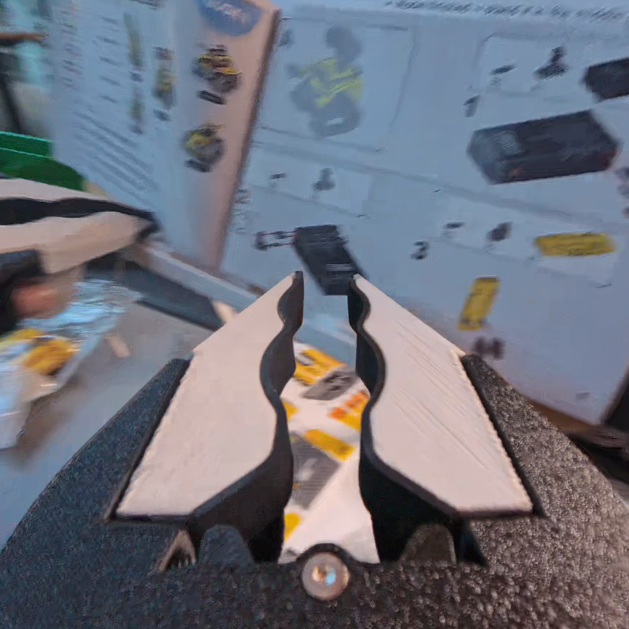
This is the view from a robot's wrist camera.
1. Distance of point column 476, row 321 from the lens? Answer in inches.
6.6 in
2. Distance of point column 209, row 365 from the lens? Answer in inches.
3.7 in
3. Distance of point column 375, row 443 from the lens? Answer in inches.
2.9 in
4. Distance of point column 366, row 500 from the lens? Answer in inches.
3.1 in
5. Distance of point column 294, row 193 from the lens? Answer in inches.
7.7 in
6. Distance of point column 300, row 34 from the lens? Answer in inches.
7.3 in
